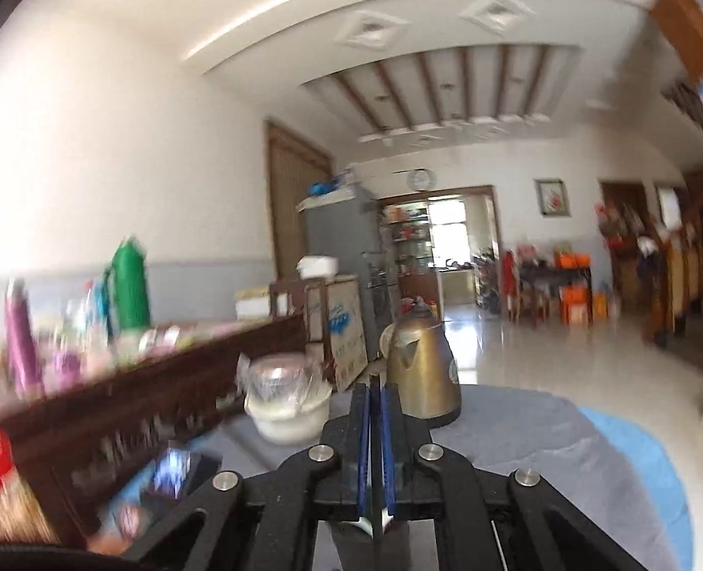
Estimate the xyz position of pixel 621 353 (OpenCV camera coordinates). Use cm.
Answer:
(221.3, 51.7, 179.4)

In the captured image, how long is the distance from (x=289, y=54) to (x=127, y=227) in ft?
5.457

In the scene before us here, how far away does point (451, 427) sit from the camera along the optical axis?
49.7 cm

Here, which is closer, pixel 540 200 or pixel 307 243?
pixel 307 243

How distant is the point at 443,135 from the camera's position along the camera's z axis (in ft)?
11.931

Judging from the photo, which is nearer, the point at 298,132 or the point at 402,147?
the point at 298,132

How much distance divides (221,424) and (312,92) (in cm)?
281.9

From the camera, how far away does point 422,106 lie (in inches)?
118.91

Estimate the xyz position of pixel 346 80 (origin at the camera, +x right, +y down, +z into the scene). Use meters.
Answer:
(-0.076, -1.895, 2.420)

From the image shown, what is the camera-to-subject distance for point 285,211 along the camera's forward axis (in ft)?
9.186

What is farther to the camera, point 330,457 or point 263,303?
point 263,303

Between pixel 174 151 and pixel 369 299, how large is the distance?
6.795 feet

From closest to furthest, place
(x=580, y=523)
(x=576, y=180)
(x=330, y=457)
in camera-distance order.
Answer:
(x=580, y=523) < (x=330, y=457) < (x=576, y=180)

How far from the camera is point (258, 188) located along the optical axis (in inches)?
95.87

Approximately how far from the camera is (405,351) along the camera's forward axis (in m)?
0.524

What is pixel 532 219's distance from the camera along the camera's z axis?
12.105 feet

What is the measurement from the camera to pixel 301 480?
7.0 centimetres

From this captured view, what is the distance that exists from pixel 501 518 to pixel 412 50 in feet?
8.813

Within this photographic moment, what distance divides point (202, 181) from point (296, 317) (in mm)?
1420

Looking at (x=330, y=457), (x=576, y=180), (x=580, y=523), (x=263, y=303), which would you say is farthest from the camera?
(x=576, y=180)

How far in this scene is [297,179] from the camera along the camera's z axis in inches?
121.00

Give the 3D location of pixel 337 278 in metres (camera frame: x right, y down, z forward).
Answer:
(-0.101, -0.051, 2.319)

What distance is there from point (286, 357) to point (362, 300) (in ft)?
7.416
